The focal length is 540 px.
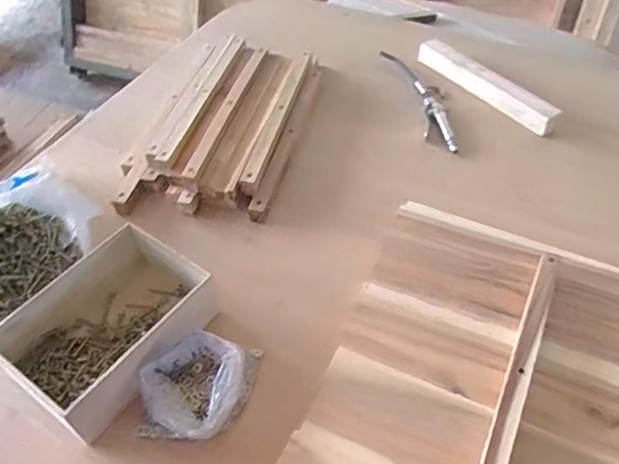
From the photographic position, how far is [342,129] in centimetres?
83.7

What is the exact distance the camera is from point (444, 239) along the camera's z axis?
0.677 metres

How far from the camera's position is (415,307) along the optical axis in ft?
1.999

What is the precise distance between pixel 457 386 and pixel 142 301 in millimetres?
373

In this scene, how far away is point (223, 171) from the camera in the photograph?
73.7 cm

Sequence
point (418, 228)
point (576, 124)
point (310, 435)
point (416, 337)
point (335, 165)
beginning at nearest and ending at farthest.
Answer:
point (310, 435)
point (416, 337)
point (418, 228)
point (335, 165)
point (576, 124)

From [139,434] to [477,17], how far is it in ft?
3.749

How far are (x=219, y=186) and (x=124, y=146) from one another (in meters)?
0.189

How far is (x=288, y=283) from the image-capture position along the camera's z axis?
0.652 metres

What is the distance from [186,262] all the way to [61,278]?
0.130 meters

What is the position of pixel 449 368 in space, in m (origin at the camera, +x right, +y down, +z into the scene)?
(0.148, 0.144, 0.562)

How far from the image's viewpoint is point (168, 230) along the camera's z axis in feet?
2.343

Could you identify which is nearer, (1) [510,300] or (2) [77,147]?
(1) [510,300]

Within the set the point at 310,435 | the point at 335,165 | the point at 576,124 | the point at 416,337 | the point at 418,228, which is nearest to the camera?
the point at 310,435

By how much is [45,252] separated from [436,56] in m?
0.694

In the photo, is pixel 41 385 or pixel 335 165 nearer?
pixel 41 385

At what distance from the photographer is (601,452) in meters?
0.492

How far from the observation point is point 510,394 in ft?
1.678

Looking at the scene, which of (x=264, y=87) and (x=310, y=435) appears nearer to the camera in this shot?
(x=310, y=435)

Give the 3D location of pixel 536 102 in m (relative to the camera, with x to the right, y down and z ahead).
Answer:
(0.356, -0.203, 0.835)

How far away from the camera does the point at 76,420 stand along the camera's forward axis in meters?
0.493

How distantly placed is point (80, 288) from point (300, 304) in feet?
0.801

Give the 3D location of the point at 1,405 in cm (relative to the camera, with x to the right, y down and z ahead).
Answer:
(-32.0, 18.1, 56.4)
